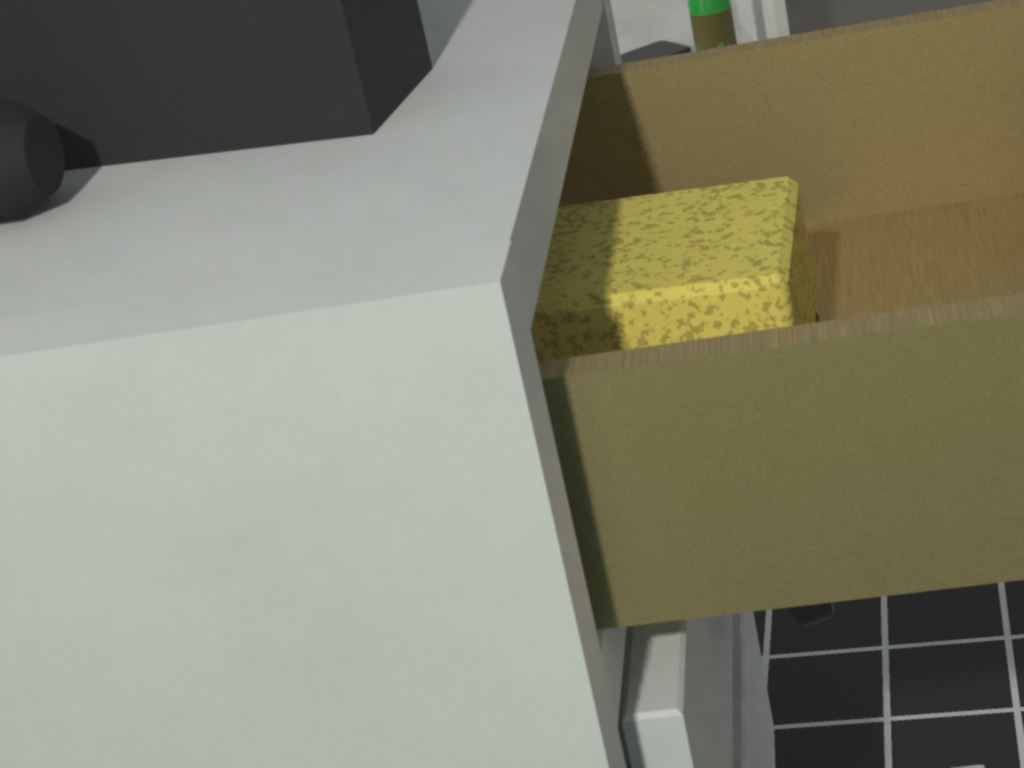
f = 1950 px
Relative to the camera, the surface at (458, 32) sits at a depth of 462 mm.
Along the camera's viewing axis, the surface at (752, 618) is 588 mm out.
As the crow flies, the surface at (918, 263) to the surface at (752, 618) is 144 mm.
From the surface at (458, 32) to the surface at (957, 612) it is 462 mm.
